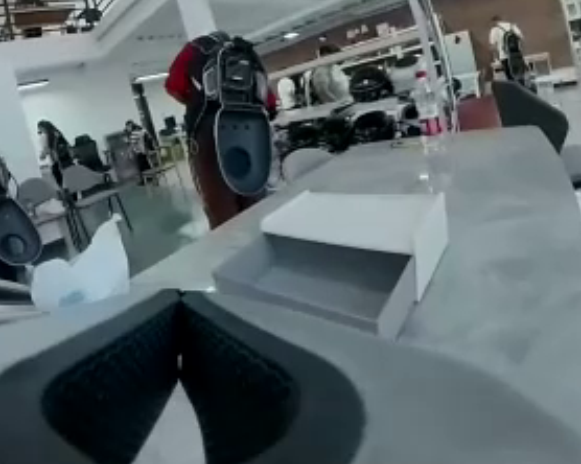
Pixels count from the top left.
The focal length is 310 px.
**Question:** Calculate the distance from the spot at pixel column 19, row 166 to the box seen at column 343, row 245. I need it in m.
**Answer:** 3.28

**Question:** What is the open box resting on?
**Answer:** The grey table

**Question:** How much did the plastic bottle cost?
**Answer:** Can't tell from the photo

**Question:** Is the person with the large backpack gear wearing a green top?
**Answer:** No, the top is red

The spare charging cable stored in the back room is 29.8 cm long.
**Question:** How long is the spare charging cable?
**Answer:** 29.8 cm

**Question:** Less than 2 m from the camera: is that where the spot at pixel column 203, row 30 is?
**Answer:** nope

